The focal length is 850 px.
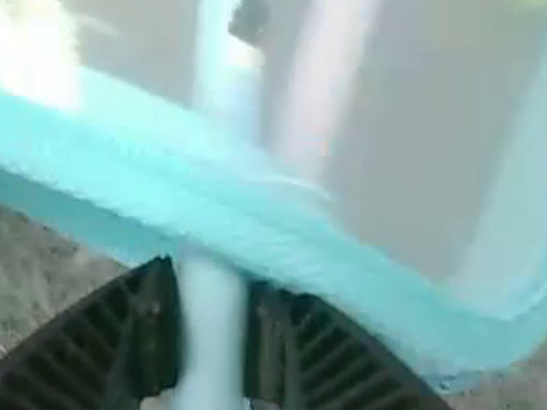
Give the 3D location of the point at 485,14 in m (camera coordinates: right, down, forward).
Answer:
(0.052, -0.047, 0.208)

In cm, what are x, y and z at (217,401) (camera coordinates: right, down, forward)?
(-0.9, 3.0, 13.2)

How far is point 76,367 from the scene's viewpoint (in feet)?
0.339

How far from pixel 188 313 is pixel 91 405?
0.097ft

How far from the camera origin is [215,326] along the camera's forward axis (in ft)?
0.416

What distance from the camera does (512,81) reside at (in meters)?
0.209

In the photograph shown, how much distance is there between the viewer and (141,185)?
0.127m

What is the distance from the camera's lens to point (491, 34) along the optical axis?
208mm

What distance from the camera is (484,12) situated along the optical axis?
208 mm

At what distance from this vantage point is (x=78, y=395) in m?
0.098

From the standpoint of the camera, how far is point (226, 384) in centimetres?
13.0

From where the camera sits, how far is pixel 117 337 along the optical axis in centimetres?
11.0

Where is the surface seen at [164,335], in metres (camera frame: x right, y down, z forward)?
(-0.015, 0.018, 0.117)
